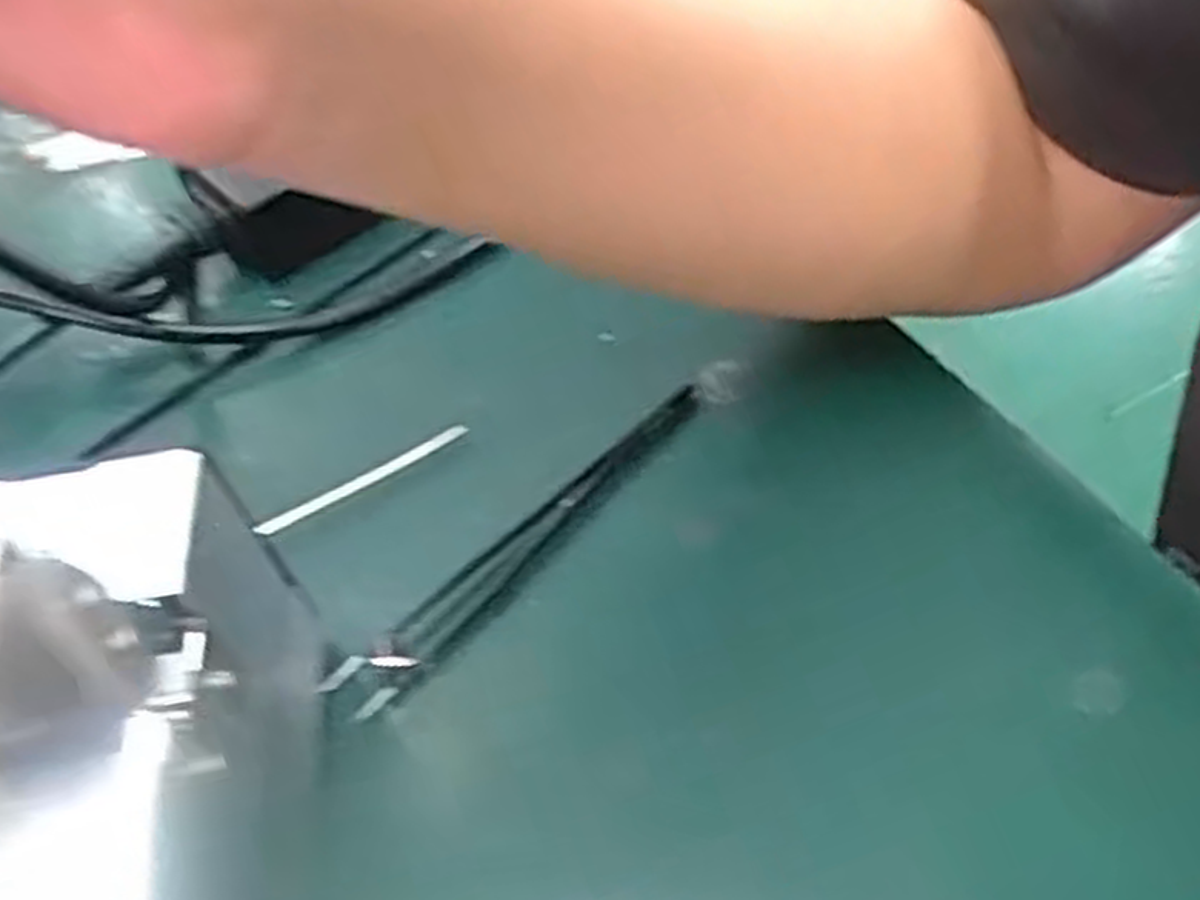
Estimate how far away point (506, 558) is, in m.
0.327
